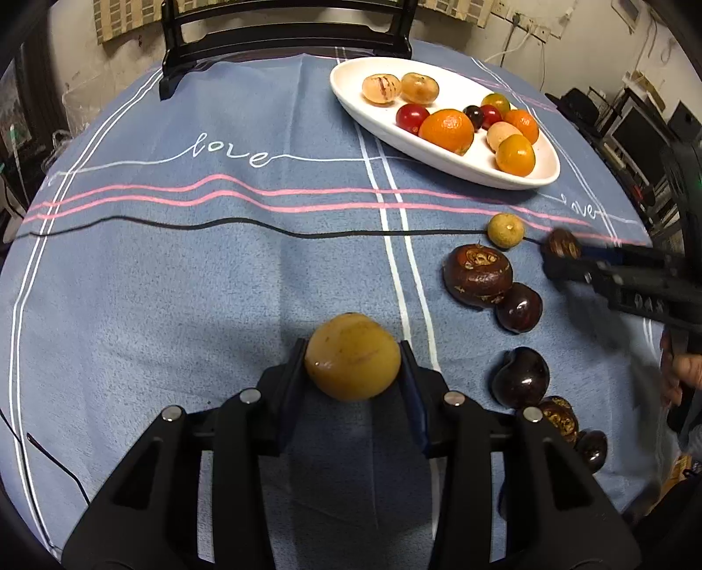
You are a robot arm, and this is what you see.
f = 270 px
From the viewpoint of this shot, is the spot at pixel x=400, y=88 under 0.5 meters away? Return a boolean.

true

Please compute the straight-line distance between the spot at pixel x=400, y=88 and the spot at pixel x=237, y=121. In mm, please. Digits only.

160

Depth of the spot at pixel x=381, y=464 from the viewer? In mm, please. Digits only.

101

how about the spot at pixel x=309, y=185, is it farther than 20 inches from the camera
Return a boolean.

false

